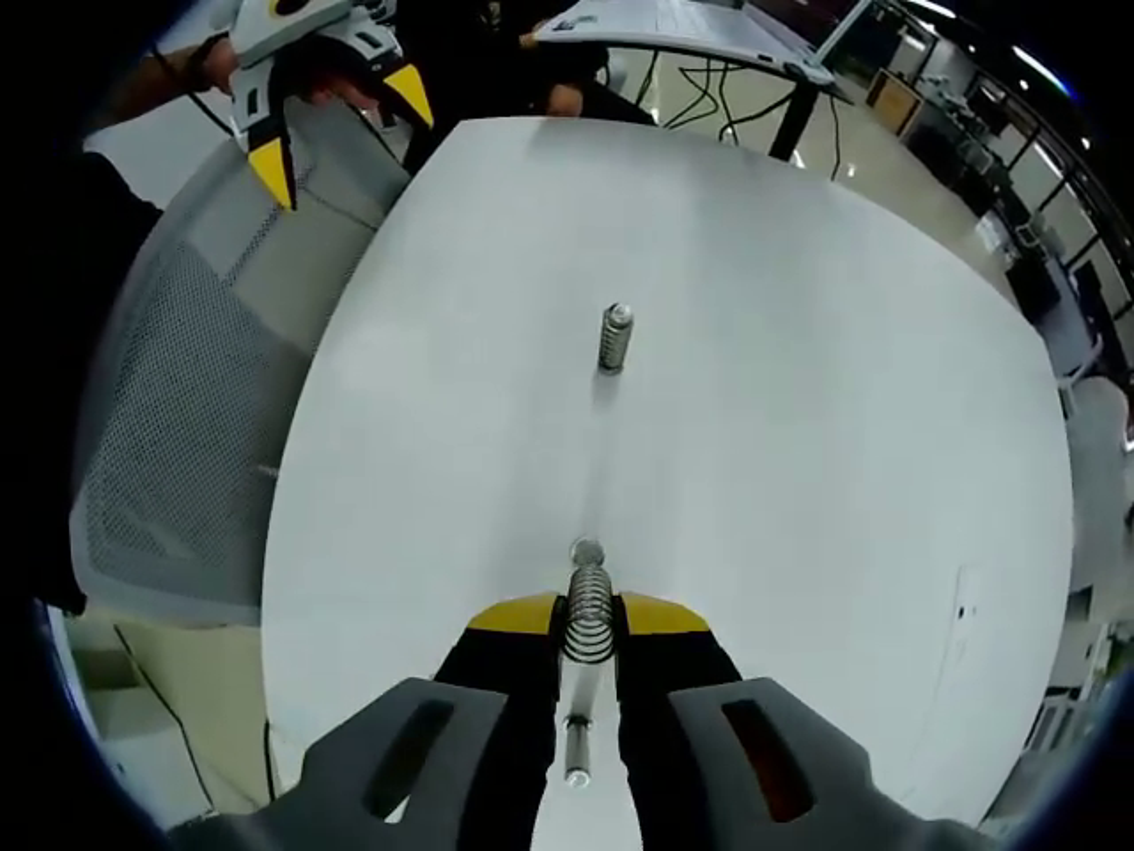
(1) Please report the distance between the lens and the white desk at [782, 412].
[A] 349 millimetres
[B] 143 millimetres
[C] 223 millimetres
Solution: C
